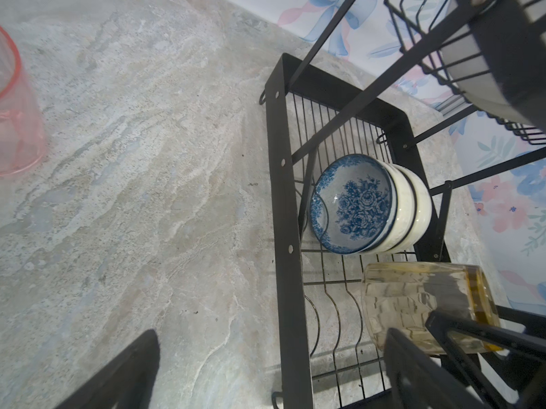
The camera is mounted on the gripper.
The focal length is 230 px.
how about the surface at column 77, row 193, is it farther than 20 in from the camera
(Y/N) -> N
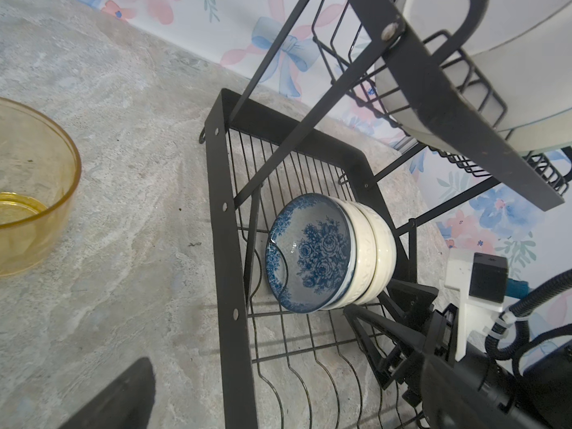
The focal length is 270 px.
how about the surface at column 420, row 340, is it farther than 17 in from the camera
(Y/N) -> N
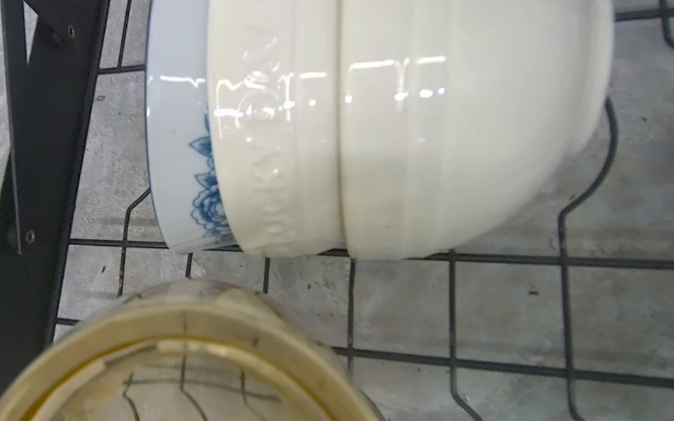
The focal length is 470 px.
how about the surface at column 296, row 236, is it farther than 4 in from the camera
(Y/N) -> Y
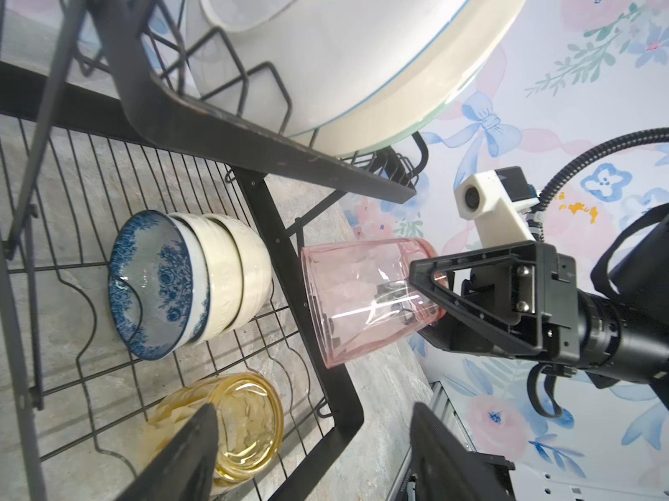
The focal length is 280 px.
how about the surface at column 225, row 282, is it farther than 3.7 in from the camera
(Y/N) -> Y
